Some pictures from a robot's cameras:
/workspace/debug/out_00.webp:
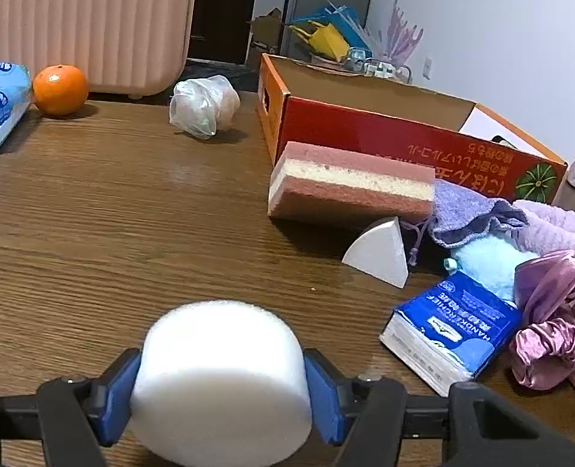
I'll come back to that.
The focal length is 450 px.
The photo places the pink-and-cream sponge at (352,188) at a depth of 26 centimetres.
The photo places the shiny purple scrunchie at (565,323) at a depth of 21 centimetres.
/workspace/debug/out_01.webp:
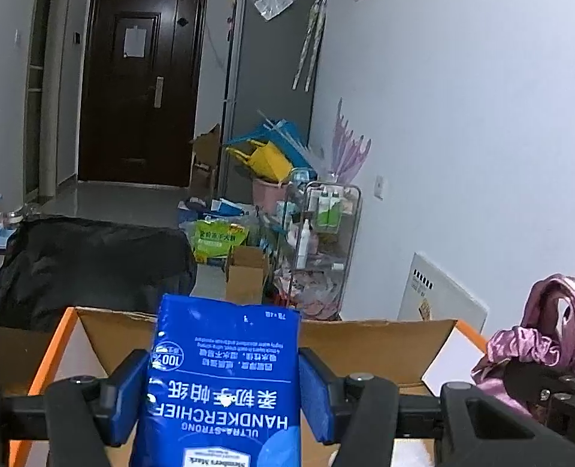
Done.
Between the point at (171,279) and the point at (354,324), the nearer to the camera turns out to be the point at (354,324).
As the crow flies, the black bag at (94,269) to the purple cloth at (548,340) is 102 centimetres.
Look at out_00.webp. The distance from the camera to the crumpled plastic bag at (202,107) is 41 centimetres.
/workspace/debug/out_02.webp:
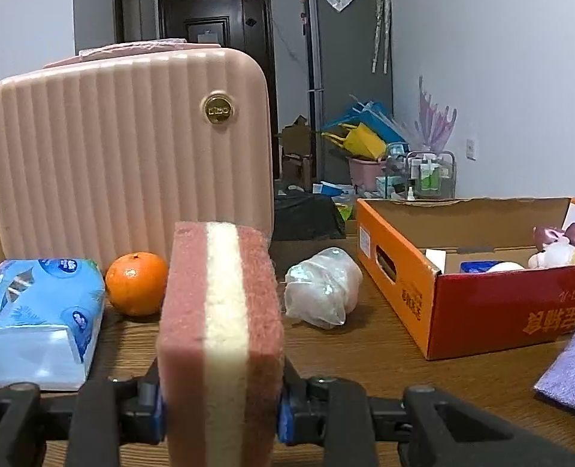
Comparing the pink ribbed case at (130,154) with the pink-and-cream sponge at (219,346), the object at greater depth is the pink ribbed case.
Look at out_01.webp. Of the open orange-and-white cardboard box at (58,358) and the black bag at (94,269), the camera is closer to the open orange-and-white cardboard box.
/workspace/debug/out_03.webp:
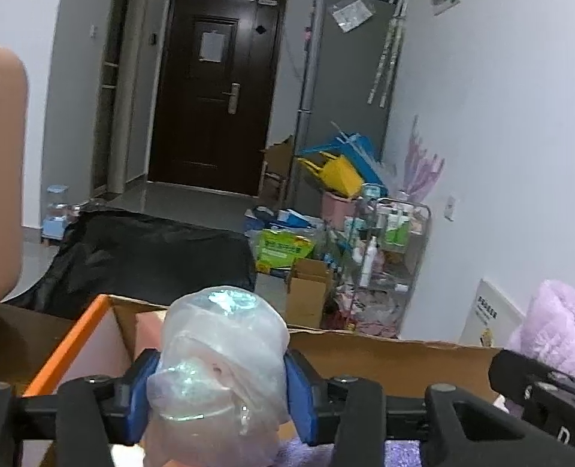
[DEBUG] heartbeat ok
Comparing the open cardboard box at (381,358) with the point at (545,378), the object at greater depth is the open cardboard box at (381,358).
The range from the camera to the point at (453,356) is 30 centimetres.
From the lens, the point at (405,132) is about 235 centimetres away.
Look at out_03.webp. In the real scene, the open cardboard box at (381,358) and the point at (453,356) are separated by 6 centimetres, point to point.
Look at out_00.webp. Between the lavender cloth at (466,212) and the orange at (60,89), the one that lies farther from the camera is the orange.
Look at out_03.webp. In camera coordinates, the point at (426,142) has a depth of 201 centimetres.
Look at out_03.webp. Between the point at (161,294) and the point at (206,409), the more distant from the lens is the point at (161,294).
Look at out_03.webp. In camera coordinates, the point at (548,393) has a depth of 13 centimetres.
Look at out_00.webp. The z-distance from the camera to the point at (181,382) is 12 centimetres.
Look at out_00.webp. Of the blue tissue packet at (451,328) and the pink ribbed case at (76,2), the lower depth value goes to the blue tissue packet.
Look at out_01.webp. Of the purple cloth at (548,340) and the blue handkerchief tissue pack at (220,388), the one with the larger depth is the purple cloth.
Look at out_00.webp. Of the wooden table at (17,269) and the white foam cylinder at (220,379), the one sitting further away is the wooden table.
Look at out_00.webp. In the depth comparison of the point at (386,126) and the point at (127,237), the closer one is the point at (127,237).
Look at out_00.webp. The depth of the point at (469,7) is 149 centimetres.
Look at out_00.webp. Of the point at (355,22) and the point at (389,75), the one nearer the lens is the point at (389,75).
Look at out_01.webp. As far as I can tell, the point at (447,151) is 128 centimetres from the camera.
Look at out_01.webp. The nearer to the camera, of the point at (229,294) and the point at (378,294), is the point at (378,294).
